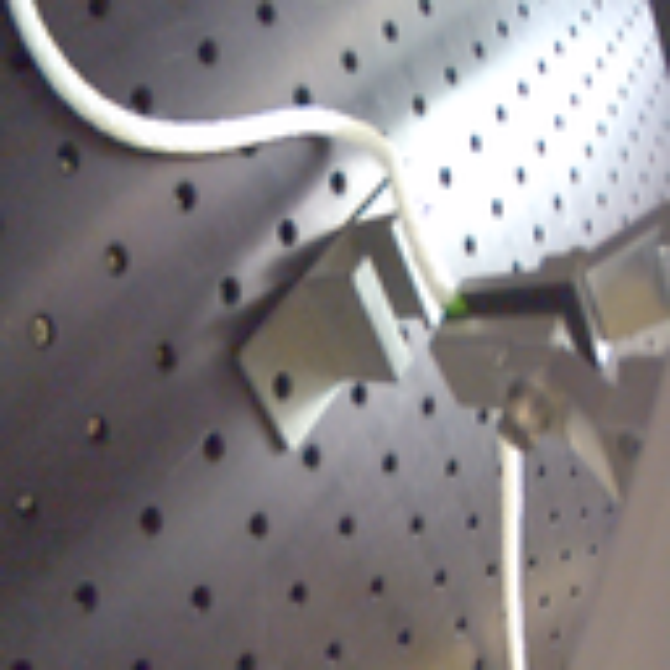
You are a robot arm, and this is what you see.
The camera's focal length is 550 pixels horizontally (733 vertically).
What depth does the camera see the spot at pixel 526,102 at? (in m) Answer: 0.255 m
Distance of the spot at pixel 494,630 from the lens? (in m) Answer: 0.242 m
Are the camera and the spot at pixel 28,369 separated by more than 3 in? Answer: yes
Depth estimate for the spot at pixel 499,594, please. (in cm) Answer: 24.4 cm
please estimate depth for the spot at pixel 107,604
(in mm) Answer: 138 mm
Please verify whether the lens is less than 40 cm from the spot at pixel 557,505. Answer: yes
